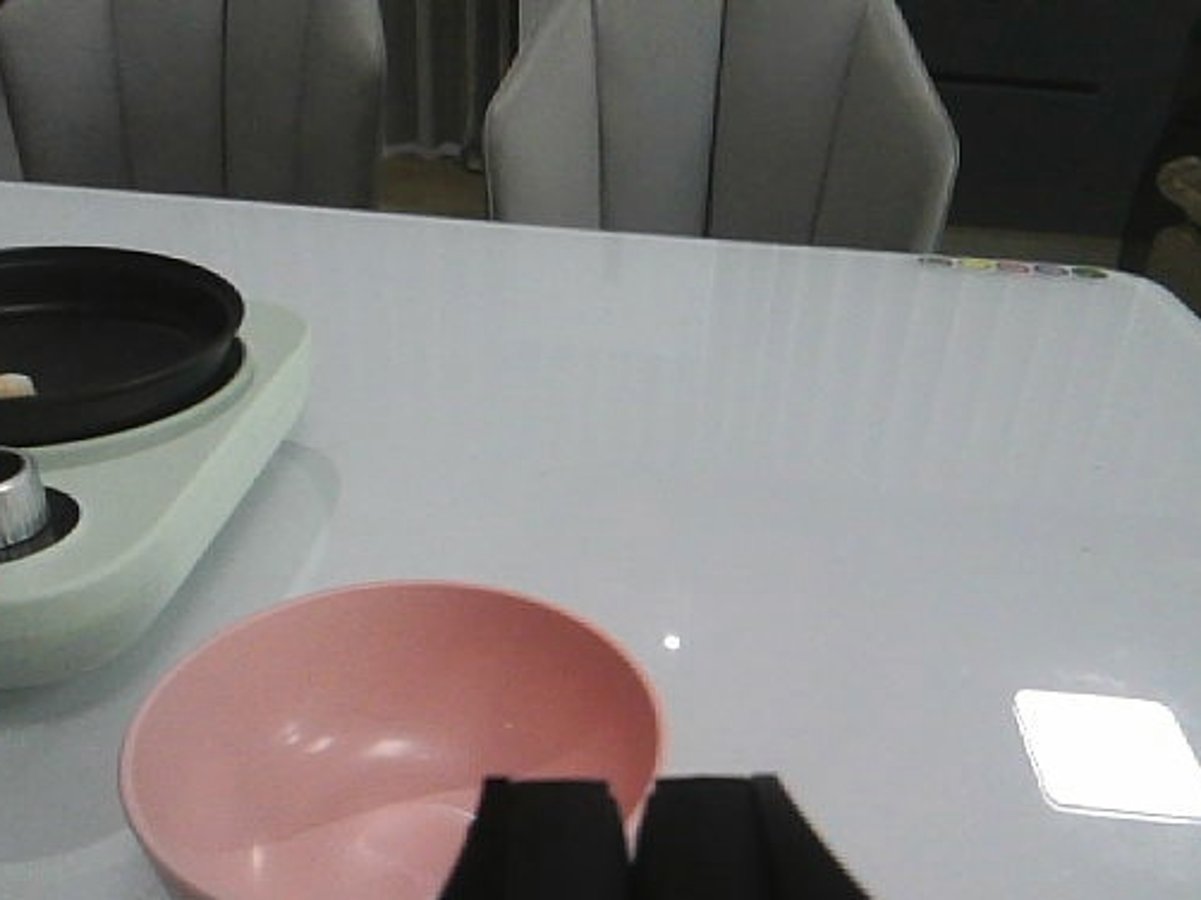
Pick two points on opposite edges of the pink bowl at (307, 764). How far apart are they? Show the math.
Actual size ≈ 12.9 cm
Opposite edges: (172, 896), (581, 620)
Apparent size = √((581 − 172)² + (896 − 620)²) = 493 px
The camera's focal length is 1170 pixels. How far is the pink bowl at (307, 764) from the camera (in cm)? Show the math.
Distance from the camera = focal length × actual size ÷ apparent size = 1170 × 12.9 ÷ 493 = 30.6 cm
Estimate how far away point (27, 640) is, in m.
0.348
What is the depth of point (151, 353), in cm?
50.6
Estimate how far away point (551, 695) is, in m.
0.340
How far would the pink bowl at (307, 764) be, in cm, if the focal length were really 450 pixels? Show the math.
Distance from the camera = focal length × actual size ÷ apparent size = 450 × 12.9 ÷ 493 = 11.8 cm
